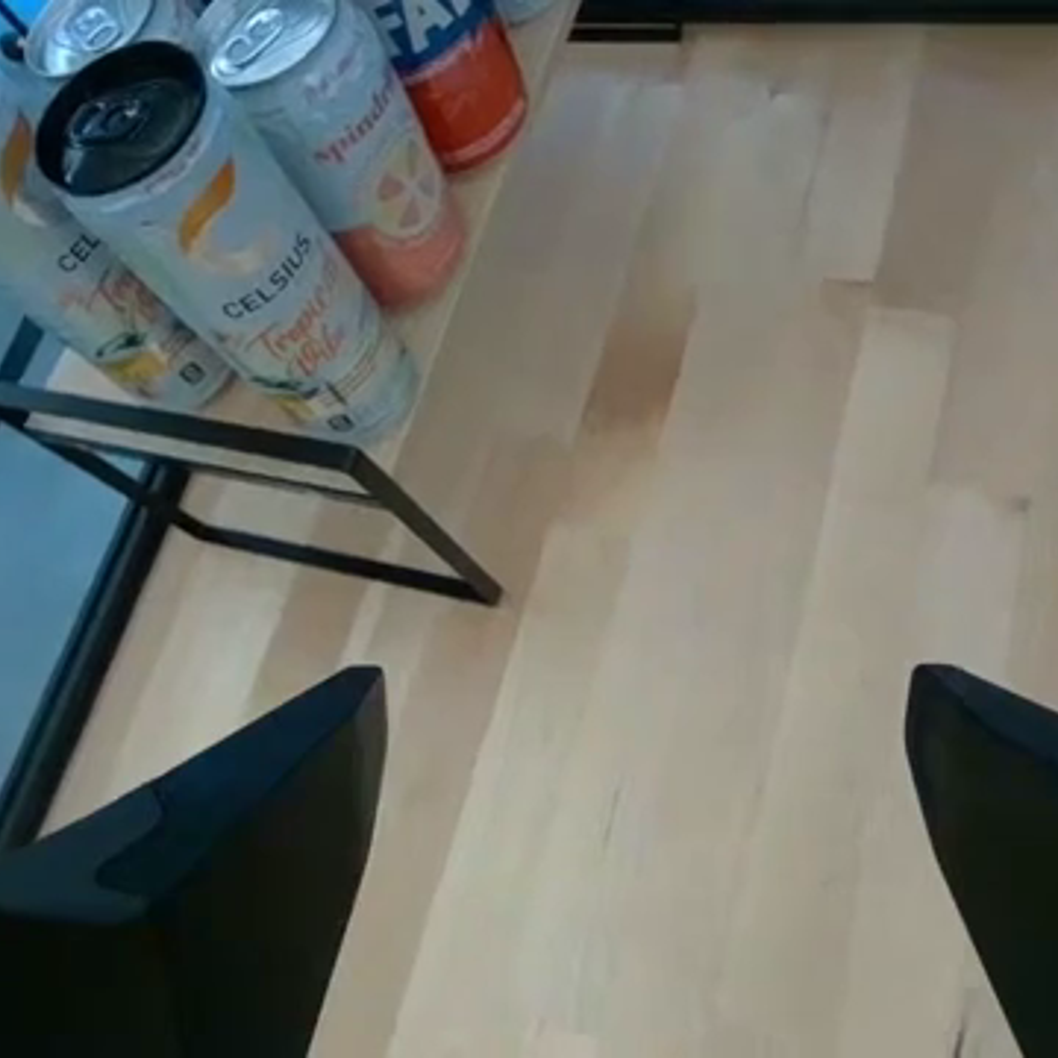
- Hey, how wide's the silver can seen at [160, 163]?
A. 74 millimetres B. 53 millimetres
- B
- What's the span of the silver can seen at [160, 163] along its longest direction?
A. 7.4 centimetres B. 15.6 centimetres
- B
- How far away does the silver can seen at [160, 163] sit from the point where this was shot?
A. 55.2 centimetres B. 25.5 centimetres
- B
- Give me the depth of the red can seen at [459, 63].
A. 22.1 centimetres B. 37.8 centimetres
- B
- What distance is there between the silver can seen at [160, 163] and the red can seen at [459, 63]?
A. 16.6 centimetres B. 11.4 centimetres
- A
